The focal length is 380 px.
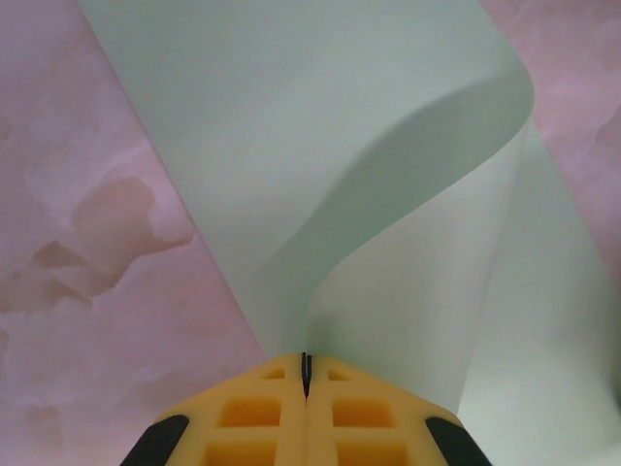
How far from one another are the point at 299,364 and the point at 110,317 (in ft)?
0.201

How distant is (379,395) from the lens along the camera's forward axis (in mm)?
71

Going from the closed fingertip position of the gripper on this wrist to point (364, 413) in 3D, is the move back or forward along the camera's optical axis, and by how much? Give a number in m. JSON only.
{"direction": "back", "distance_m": 0.022}

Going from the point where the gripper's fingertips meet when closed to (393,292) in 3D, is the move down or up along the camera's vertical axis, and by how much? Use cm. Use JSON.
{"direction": "up", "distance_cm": 1.8}

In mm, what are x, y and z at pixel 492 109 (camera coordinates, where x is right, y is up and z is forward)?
(53, 36, 107)

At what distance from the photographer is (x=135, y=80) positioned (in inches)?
4.23

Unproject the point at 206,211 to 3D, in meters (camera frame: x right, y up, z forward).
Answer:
(-0.028, 0.007, 0.109)

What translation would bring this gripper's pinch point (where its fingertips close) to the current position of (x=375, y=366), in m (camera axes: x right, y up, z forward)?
(0.020, -0.003, 0.016)

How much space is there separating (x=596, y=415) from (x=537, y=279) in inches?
1.72

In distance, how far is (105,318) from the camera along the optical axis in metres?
0.110

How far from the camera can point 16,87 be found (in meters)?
0.108

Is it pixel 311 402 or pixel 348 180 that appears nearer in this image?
pixel 311 402

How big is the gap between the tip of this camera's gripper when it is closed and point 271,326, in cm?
2.1

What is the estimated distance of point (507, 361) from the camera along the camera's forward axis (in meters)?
0.110

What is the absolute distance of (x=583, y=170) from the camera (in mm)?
107

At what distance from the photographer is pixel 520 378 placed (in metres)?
0.110

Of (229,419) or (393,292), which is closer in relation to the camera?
(229,419)

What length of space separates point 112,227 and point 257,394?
0.223ft

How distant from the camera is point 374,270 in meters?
0.109

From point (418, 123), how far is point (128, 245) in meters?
0.089

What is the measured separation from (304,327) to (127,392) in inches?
2.19

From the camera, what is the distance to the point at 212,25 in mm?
107

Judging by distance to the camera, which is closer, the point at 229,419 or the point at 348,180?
the point at 229,419

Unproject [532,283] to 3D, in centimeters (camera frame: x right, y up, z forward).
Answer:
(6.6, -1.4, 10.9)
